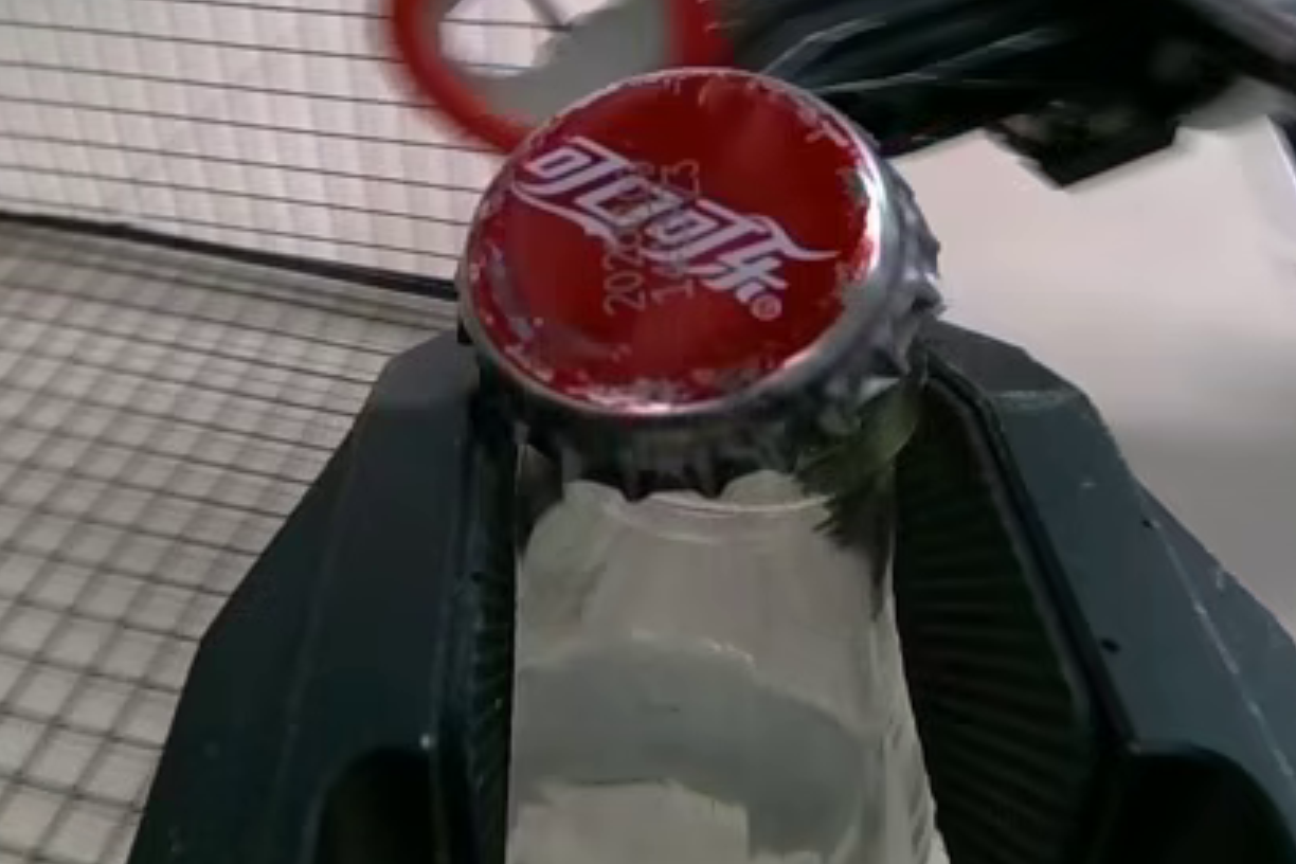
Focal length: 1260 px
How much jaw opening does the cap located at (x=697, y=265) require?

about 0.030 m

